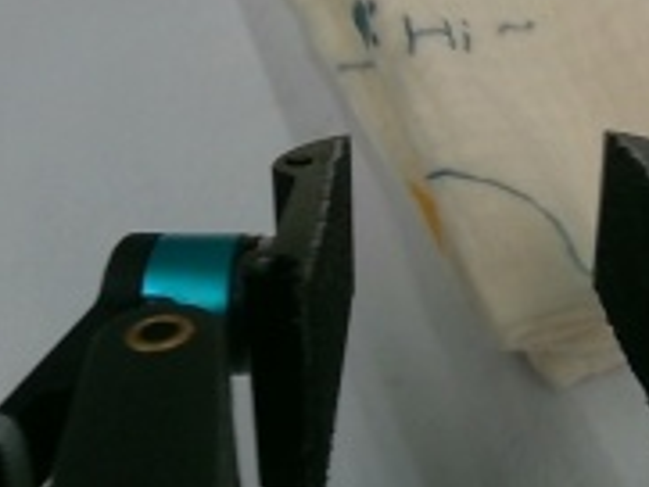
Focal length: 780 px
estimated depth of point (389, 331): 144 mm
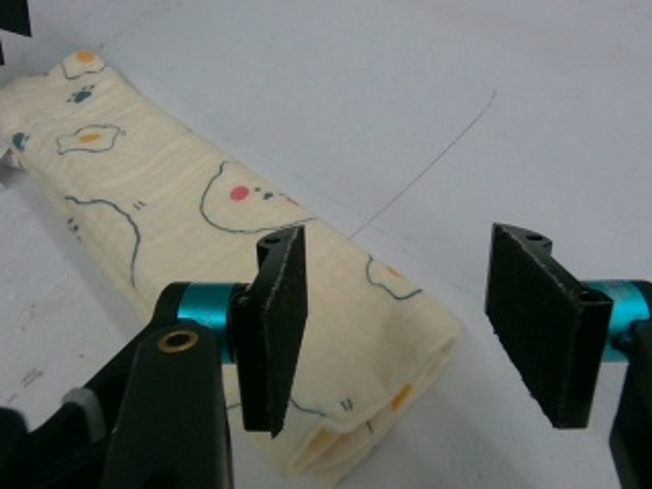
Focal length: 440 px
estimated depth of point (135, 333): 180 mm
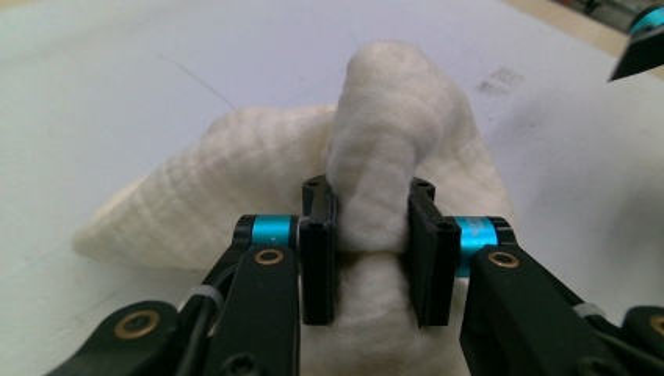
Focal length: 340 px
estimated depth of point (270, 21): 284 mm
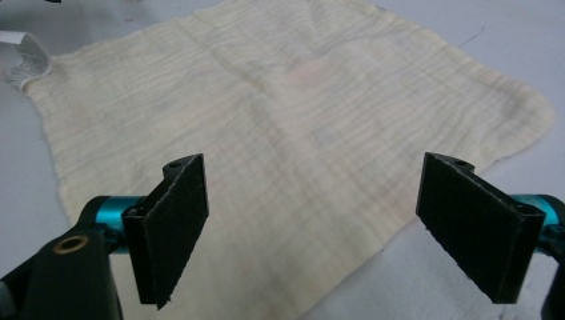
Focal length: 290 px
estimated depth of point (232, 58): 244 mm
